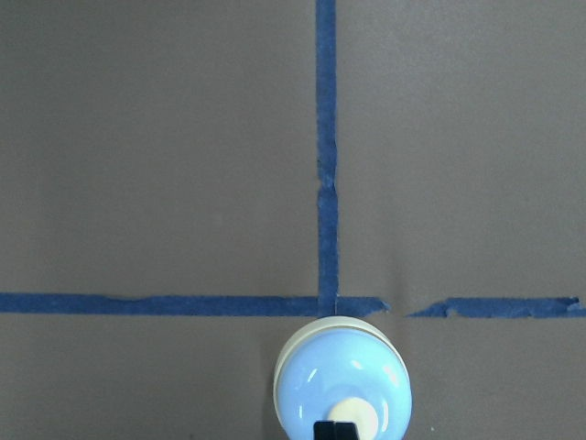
Q1. Find a light-blue bell and give the pixel. It may not be in the frame, in which case answer None.
A1. (x=343, y=375)

Q2. Now find how far the point at (x=235, y=214) is from the point at (x=70, y=126).
A2. 9.3 cm

Q3. Where in the image can you see the cream button? It may not be in the frame, in which case answer None.
A3. (x=352, y=412)

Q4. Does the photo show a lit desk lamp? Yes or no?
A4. no

